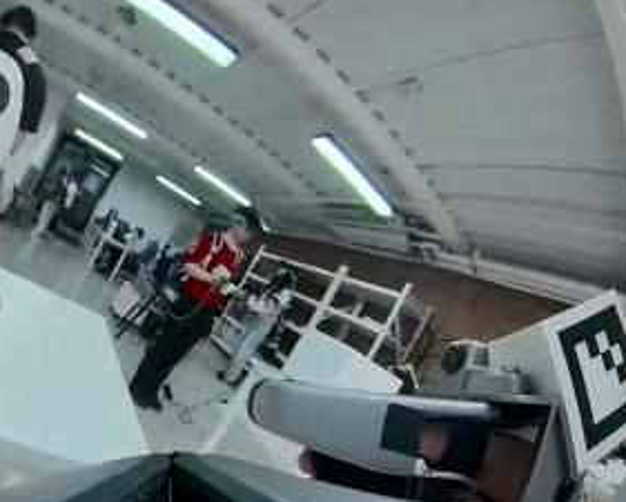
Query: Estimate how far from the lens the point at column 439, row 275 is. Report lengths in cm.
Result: 426.4
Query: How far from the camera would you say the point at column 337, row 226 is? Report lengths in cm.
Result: 503.1
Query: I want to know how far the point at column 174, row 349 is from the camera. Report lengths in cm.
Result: 212.1
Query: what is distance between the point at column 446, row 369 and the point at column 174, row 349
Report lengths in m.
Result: 2.245
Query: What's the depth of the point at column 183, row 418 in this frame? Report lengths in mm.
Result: 2222
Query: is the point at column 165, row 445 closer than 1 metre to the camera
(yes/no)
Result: no
